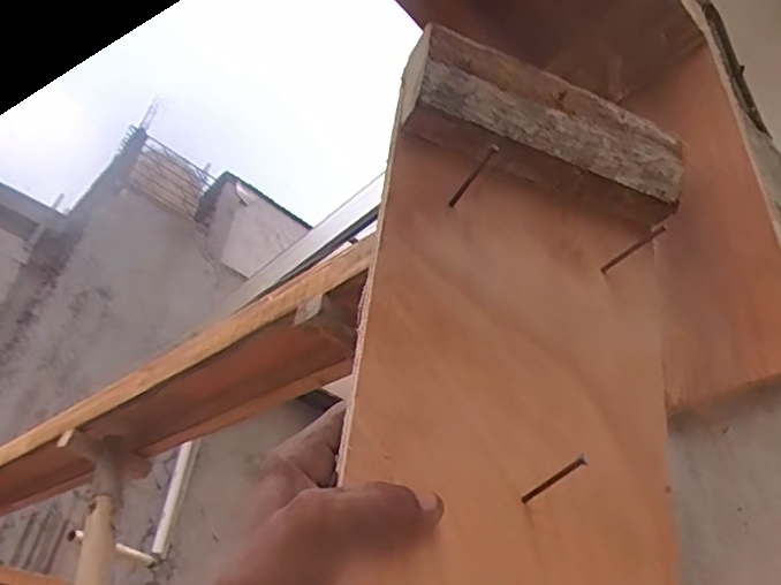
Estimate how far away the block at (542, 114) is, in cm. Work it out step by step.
Opposite edges: (404, 67), (681, 189)
Physical size ~ 17.9 cm
Size in the image = sqrt((681 - 404)**2 + (189 - 67)**2) = 303 px
Focal length ~ 640 px
Distance from the camera = focal length * physical size / size in the image = 640 * 17.9 / 303 = 37.8 cm
